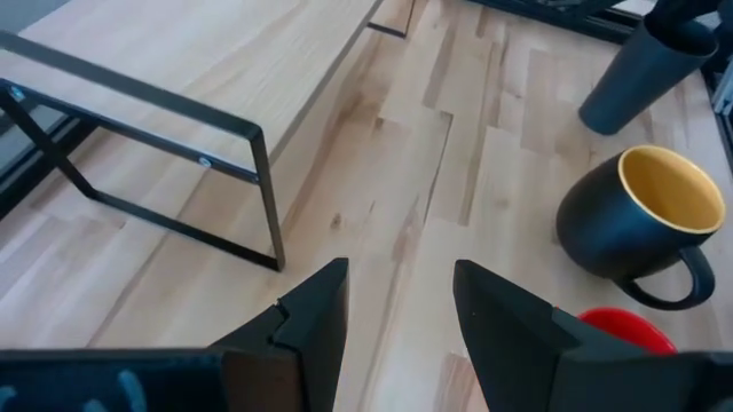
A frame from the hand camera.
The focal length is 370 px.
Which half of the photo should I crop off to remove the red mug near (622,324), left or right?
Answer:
right
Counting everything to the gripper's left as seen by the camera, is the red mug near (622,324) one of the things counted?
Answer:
no
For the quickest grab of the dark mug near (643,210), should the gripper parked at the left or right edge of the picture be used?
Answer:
right
